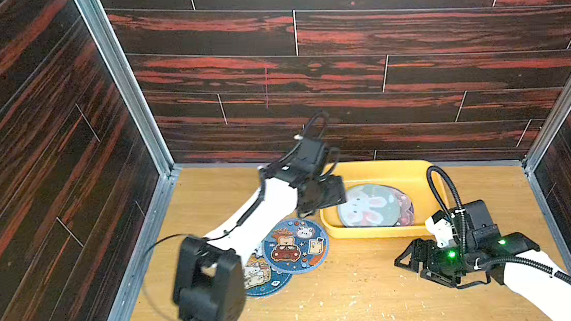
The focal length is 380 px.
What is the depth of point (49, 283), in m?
0.749
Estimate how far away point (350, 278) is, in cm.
97.9
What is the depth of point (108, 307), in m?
0.953
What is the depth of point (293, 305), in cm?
92.6
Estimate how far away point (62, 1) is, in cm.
79.3
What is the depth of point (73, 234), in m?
0.821
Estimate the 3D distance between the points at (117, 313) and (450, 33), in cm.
107.2
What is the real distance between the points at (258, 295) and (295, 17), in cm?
66.6
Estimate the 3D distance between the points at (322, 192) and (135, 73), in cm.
61.9
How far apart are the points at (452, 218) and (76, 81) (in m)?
0.850
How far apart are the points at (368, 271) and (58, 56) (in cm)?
83.5
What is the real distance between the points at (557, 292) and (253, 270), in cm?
69.3
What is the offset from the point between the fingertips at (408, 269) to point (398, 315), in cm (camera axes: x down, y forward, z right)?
12.1, 6.6, -1.0
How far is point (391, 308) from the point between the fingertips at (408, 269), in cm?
14.2
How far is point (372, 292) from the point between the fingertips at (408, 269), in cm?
14.9
